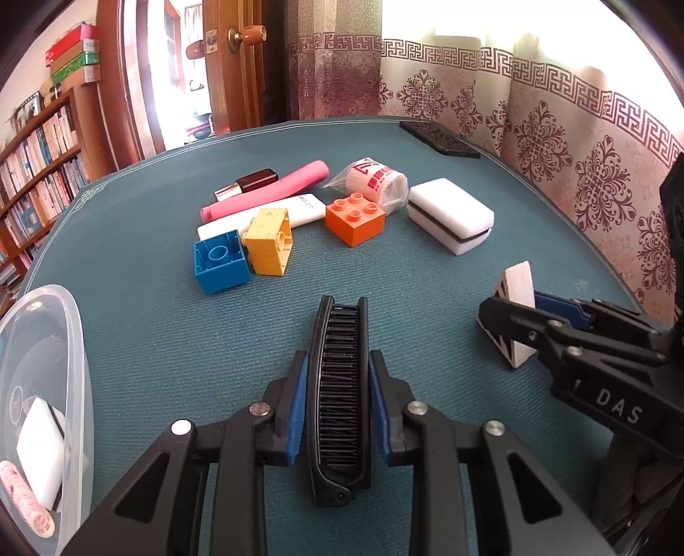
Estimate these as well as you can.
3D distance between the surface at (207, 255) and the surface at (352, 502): 15.7 cm
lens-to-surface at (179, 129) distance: 197.7 cm
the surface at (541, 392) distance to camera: 10.8 cm
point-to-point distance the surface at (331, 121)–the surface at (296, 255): 37.1 cm
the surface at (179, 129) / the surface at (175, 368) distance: 297.9 cm
